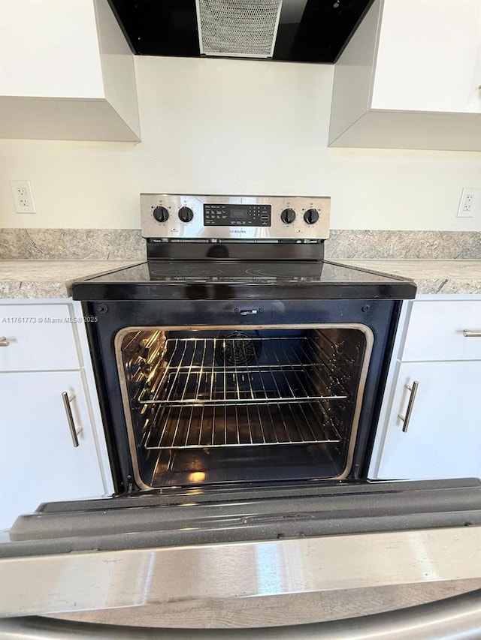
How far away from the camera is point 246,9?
2.81 feet

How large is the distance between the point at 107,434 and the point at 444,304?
957 mm

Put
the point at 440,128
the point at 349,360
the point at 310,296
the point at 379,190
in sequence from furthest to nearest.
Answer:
1. the point at 379,190
2. the point at 440,128
3. the point at 349,360
4. the point at 310,296

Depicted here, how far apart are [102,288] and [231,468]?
648mm

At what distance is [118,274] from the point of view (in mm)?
758

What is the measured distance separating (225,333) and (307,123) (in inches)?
37.4

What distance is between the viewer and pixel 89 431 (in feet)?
2.48

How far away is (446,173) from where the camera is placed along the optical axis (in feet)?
4.13

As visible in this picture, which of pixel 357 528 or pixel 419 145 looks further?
pixel 419 145

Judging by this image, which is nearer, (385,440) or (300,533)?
(300,533)

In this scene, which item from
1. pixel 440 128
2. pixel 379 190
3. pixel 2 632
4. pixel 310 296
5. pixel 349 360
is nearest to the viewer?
pixel 2 632

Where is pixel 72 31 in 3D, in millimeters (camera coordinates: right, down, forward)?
(-449, -773, 754)

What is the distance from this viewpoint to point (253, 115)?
1161 mm

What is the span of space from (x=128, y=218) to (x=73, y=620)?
122 cm

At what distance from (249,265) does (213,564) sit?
0.86 metres

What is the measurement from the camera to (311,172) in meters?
1.23

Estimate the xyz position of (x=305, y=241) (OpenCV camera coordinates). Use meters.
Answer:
(0.27, -0.32, 1.16)

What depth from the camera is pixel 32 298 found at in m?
0.65

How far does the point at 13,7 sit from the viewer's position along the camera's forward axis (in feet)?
2.39

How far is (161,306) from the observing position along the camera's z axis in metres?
0.65

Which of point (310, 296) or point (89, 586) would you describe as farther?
point (310, 296)

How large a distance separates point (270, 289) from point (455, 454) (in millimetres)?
826

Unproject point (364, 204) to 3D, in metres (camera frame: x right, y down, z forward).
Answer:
(0.56, -0.52, 1.27)
